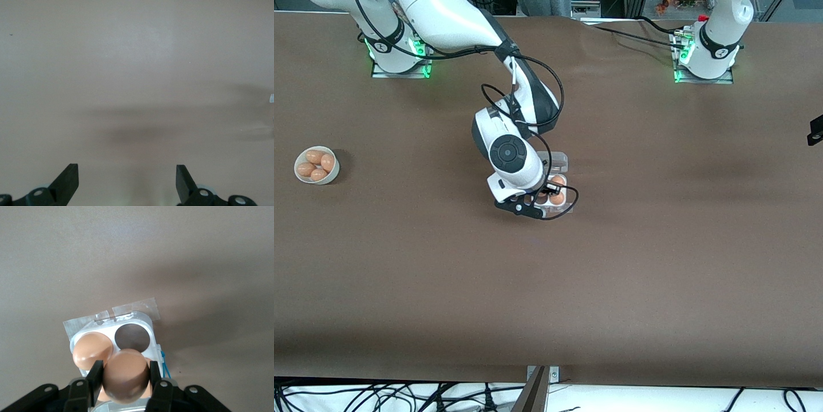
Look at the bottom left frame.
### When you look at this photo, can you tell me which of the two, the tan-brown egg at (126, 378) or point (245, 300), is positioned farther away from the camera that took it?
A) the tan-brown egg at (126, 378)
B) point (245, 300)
B

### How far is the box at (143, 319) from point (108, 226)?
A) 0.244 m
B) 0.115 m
B

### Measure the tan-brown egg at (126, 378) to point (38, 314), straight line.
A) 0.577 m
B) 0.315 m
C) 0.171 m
C

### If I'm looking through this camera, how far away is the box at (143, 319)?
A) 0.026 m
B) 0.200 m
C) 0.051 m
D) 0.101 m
B

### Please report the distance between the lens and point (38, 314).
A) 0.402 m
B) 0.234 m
B

